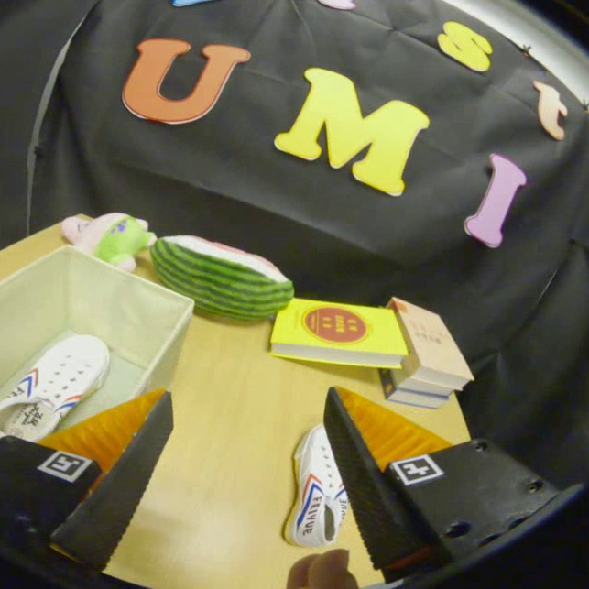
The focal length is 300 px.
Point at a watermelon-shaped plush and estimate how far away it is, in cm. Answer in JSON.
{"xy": [221, 276], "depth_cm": 51.3}
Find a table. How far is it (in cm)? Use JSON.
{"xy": [225, 458], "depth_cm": 30.5}
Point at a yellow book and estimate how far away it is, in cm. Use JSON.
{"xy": [335, 331], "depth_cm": 54.3}
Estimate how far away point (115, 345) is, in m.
0.37
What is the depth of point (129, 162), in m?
0.70
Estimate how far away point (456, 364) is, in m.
0.47
